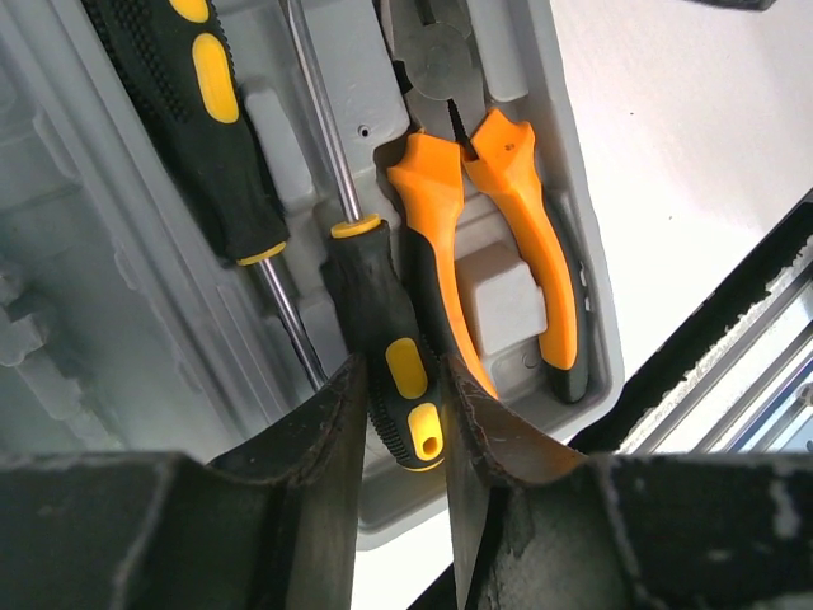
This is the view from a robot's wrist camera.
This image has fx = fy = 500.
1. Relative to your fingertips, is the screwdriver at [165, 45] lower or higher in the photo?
Higher
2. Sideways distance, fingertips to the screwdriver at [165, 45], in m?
Left: 0.051 metres
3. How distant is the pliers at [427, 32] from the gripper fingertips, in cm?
9.4 centimetres
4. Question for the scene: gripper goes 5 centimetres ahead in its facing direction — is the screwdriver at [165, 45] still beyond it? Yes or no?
No
